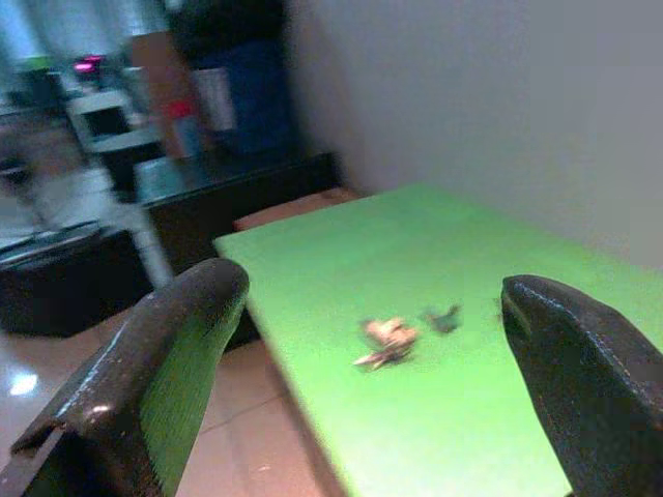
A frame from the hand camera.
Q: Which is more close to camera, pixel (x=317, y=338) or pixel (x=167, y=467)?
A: Of pixel (x=317, y=338) and pixel (x=167, y=467), the shallower in depth is pixel (x=167, y=467).
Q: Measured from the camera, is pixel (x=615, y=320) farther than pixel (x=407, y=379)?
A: No.
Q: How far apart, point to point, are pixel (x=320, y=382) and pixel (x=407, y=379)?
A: A straight line from pixel (x=320, y=382) to pixel (x=407, y=379) would be 86 mm long.
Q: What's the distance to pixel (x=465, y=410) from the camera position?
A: Pixel (x=465, y=410) is at a depth of 375 mm.
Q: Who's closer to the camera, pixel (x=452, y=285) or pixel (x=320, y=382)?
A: Between pixel (x=452, y=285) and pixel (x=320, y=382), the one more in the foreground is pixel (x=320, y=382).
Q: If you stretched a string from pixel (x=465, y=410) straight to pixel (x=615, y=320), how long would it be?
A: Measured point to point, pixel (x=465, y=410) and pixel (x=615, y=320) are 336 mm apart.
